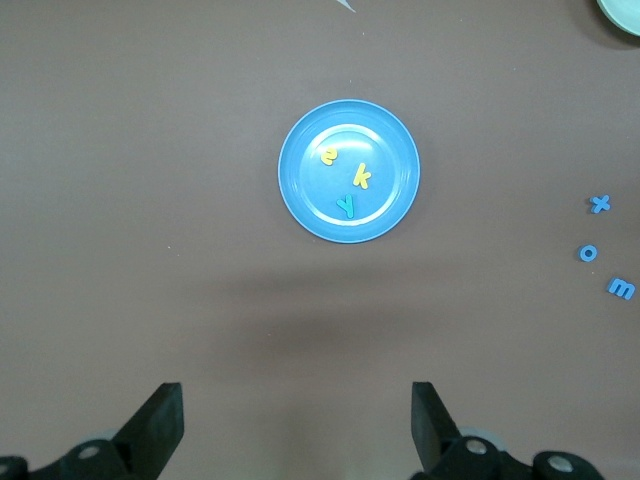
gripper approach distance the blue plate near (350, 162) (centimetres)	40.5
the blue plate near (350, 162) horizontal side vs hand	right
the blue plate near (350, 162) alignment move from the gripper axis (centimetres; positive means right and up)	(4.9, 14.4)
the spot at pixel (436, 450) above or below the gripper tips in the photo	below
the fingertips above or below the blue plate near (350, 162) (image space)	below
